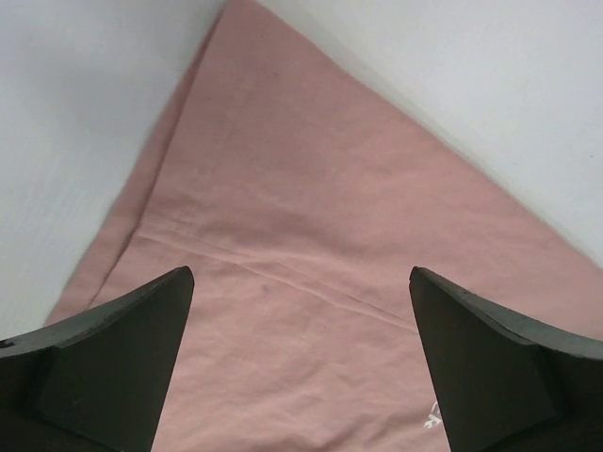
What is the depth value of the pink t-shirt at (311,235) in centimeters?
23.7 centimeters.
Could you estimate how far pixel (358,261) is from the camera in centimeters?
25.0 centimeters.
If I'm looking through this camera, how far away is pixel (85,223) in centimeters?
21.1 centimeters.
